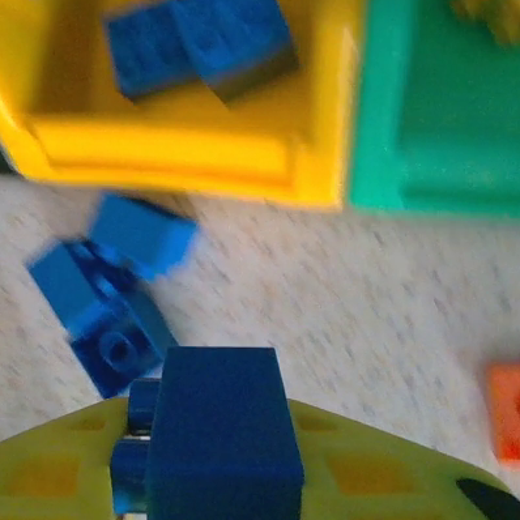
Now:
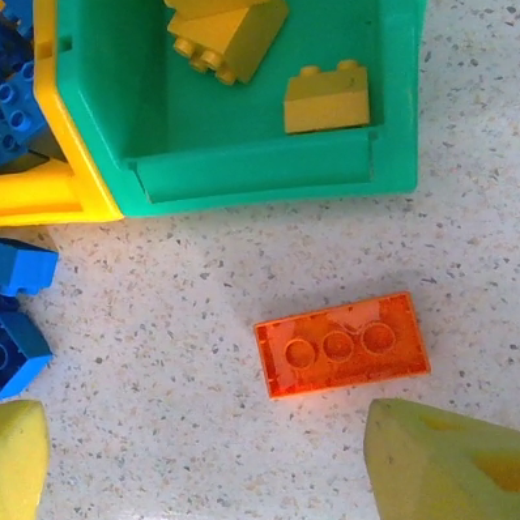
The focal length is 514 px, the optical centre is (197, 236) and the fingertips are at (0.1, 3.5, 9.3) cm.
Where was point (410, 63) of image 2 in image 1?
out of view
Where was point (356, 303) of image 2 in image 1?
out of view
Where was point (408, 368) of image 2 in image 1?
out of view
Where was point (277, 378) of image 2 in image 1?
[509, 434]
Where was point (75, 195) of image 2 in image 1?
[290, 167]
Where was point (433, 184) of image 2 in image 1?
out of view
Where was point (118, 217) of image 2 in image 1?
[336, 205]
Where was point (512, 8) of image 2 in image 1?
out of view
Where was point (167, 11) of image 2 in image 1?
out of view
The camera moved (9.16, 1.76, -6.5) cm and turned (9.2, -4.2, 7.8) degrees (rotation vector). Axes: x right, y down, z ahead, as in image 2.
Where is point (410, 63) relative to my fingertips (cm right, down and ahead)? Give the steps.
Same point in image 1: out of view, so can't triangulate
Estimated depth ≈ 15.1 cm
Right of the camera = (x - centre x) × depth / focal length = (410 - 197) × 15.1 / 514 = 6.3 cm
Down from the camera = (y - centre y) × depth / focal length = (63 - 236) × 15.1 / 514 = -5.1 cm
Offset = (right, down, depth) - fingertips = (6.3, -5.1, 15.1) - (0.1, 3.5, 9.3) = (6.2, -8.6, 5.8) cm
Would the fingertips close on that exact spot? no
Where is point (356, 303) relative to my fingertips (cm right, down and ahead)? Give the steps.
Same point in image 1: out of view, so can't triangulate
Estimated depth ≈ 20.2 cm
Right of the camera = (x - centre x) × depth / focal length = (356 - 197) × 20.2 / 514 = 6.2 cm
Down from the camera = (y - centre y) × depth / focal length = (303 - 236) × 20.2 / 514 = 2.6 cm
Offset = (right, down, depth) - fingertips = (6.2, 2.6, 20.2) - (0.1, 3.5, 9.3) = (6.1, -0.9, 10.9) cm
Would the fingertips close on that exact spot? no
